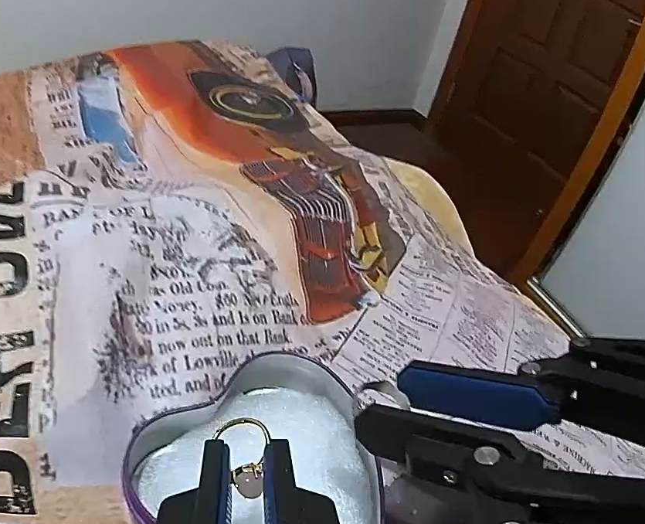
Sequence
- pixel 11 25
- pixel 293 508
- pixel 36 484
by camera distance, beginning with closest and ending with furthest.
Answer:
pixel 293 508 < pixel 36 484 < pixel 11 25

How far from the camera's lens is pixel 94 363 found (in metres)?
0.180

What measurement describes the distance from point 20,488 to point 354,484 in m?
0.132

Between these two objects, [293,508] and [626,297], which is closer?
[293,508]

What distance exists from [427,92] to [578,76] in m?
0.769

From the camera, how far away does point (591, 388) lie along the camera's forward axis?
0.434 ft

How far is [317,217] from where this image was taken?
1.087 ft

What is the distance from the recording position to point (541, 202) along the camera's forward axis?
1.797 meters

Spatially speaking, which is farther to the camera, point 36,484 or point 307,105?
point 307,105

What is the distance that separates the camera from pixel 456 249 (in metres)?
0.408

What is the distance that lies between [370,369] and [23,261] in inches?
7.45

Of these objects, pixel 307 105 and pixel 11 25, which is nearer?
pixel 307 105

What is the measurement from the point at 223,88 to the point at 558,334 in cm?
47.8

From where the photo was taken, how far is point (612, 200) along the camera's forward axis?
104.0cm

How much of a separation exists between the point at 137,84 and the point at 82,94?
0.241 ft

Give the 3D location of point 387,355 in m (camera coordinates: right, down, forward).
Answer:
(0.036, 0.051, 0.257)

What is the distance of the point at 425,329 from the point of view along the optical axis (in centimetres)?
28.0

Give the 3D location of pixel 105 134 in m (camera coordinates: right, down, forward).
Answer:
(-0.232, -0.148, 0.473)

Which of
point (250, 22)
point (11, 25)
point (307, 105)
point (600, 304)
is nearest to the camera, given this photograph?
point (307, 105)

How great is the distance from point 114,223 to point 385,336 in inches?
6.36

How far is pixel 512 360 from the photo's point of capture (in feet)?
0.914

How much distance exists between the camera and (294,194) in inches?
14.30

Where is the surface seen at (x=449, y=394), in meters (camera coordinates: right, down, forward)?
(0.045, 0.044, 0.155)
